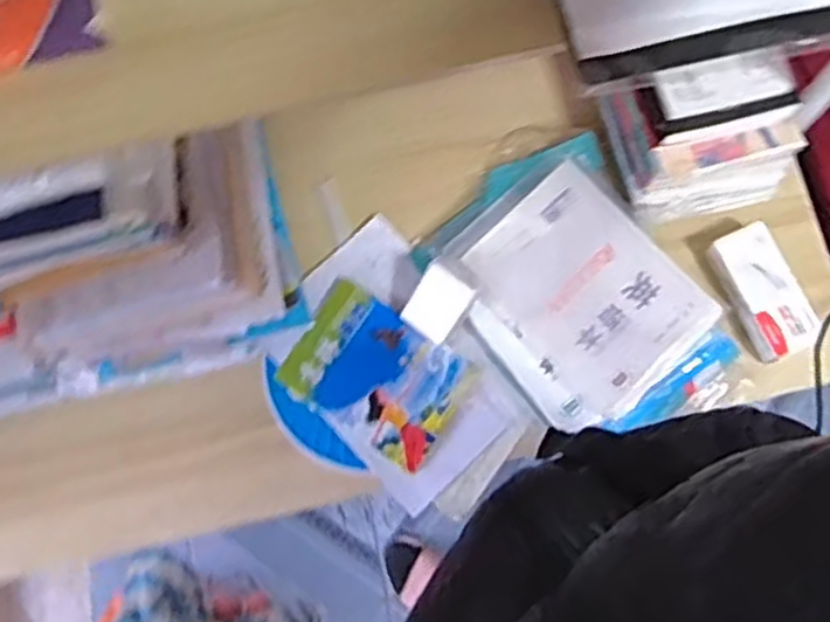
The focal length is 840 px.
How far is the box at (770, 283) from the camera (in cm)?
101.1
